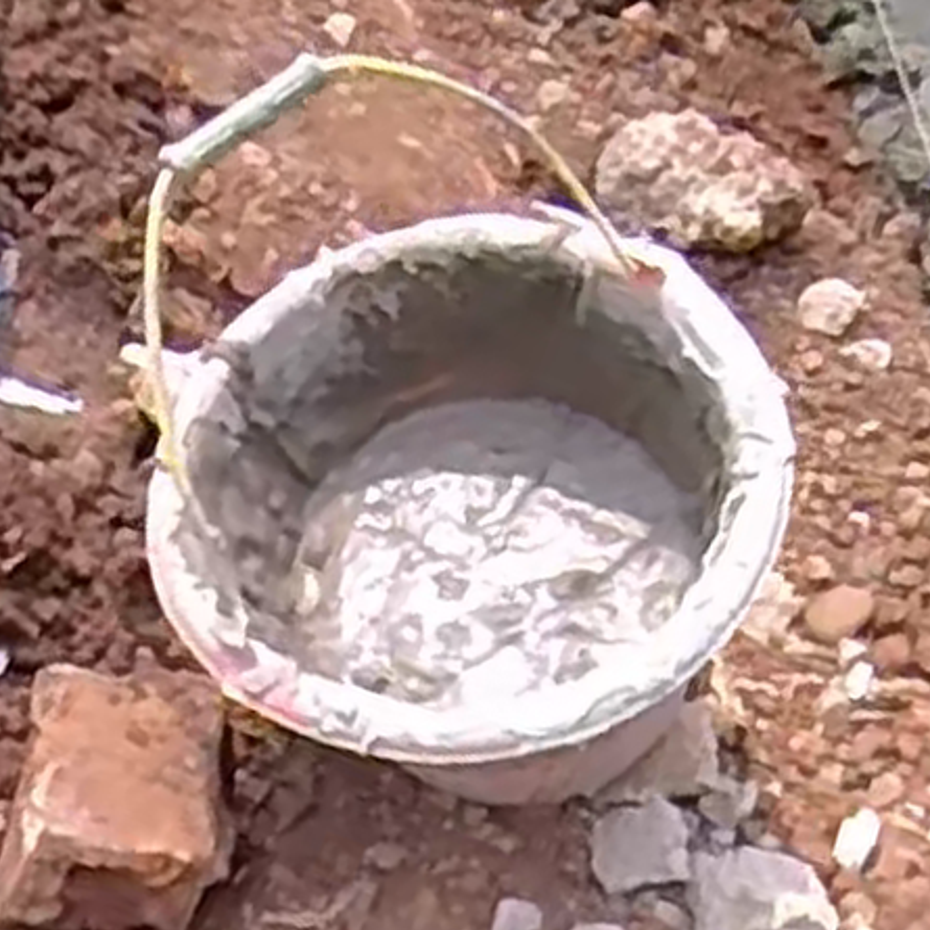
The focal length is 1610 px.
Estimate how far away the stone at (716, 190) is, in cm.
104.8
